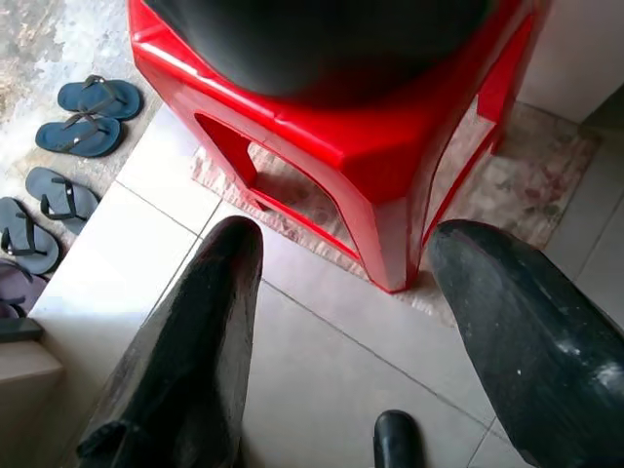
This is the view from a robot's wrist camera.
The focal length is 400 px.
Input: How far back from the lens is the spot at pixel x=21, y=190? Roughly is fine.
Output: About 37 in.
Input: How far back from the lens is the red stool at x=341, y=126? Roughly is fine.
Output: About 10 in.
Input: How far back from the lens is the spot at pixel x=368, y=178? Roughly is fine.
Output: About 10 in.
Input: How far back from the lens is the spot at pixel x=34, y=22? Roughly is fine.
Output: About 40 in.
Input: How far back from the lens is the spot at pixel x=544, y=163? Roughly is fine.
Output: About 25 in.
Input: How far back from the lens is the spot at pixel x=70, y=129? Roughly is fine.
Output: About 36 in.
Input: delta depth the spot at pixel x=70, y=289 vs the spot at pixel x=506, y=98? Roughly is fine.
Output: 13 in more distance.
